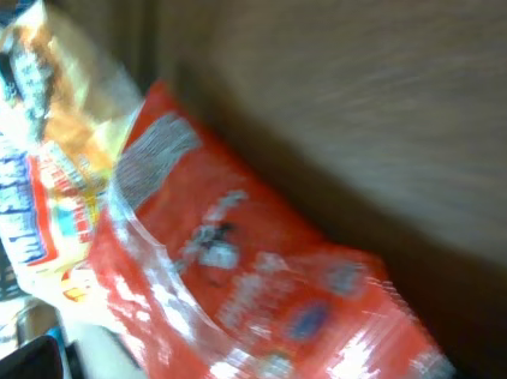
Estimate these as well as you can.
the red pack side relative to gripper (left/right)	right
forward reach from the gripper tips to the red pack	0.6 cm
